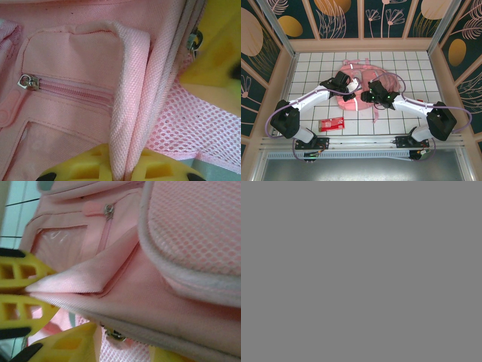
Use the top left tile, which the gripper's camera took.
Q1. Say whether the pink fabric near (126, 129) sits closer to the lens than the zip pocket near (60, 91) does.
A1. Yep

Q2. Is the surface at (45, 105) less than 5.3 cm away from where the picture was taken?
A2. Nope

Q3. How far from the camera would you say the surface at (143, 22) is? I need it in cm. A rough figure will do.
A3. 10 cm

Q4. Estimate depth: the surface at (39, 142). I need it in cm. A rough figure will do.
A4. 11 cm

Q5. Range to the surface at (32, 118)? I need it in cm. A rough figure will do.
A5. 12 cm

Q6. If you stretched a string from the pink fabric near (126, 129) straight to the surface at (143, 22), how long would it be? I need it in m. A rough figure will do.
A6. 0.06 m

